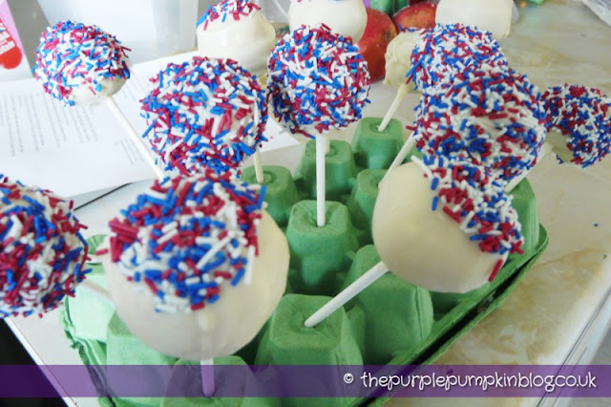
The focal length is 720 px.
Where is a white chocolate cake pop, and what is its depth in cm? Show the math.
Pixel: (196, 267)
Endpoints: (156, 349), (236, 182)
Apparent size = sqrt((236 - 156)^2 + (349 - 182)^2) = 185 px
Physical size ≈ 4.5 cm
Distance from the camera = focal length * physical size / apparent size = 720 * 4.5 / 185 = 17.5 cm
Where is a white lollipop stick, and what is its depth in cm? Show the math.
Pixel: (321, 179)
Endpoints: (320, 226), (321, 135)
Apparent size = sqrt((321 - 320)^2 + (226 - 135)^2) = 91 px
Physical size ≈ 3.4 cm
Distance from the camera = focal length * physical size / apparent size = 720 * 3.4 / 91 = 26.9 cm
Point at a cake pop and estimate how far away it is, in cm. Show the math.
Pixel: (437, 228)
Endpoints: (305, 322), (506, 194)
Apparent size = sqrt((506 - 305)^2 + (322 - 194)^2) = 238 px
Physical size ≈ 6.6 cm
Distance from the camera = focal length * physical size / apparent size = 720 * 6.6 / 238 = 20.0 cm
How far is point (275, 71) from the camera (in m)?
0.247
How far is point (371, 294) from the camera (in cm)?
26.0
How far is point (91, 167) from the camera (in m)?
0.357
